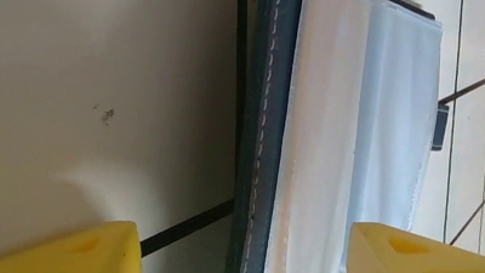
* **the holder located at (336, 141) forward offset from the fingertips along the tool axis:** 0.044 m.
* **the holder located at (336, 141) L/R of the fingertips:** Right.
